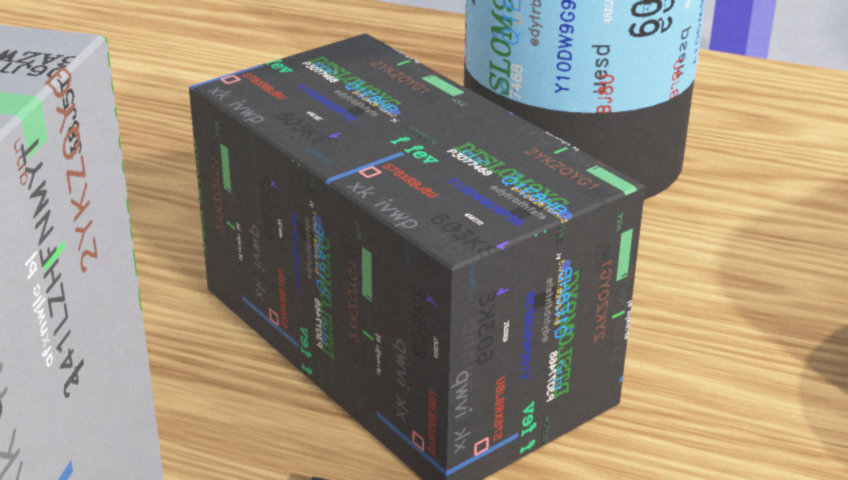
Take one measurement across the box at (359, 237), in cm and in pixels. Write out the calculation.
Actual span ≈ 14.9 cm
Edge pixels: (194, 146), (622, 381)
Span in pixels = √((622 - 194)² + (381 - 146)²) = 488 px
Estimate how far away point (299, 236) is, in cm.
37.3
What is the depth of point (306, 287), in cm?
38.0
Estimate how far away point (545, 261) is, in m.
0.337
